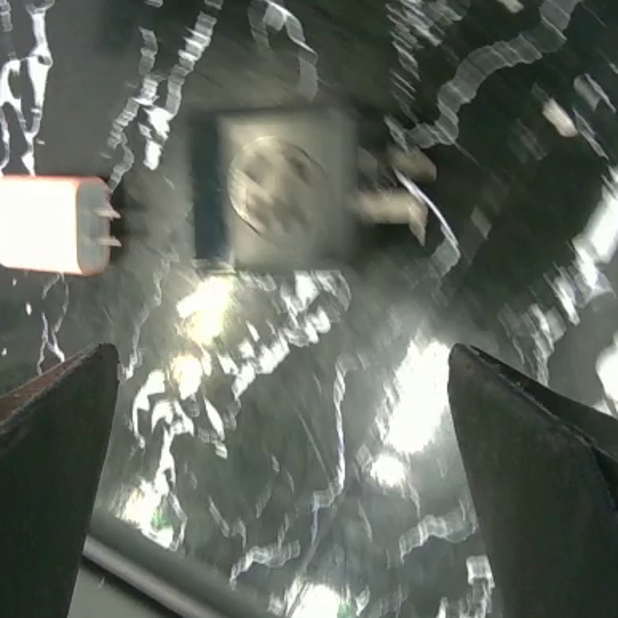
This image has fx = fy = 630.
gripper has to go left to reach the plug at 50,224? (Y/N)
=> Y
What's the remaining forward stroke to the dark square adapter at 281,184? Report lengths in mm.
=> About 120 millimeters.
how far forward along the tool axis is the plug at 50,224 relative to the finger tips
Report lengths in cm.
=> Approximately 11.2 centimeters.
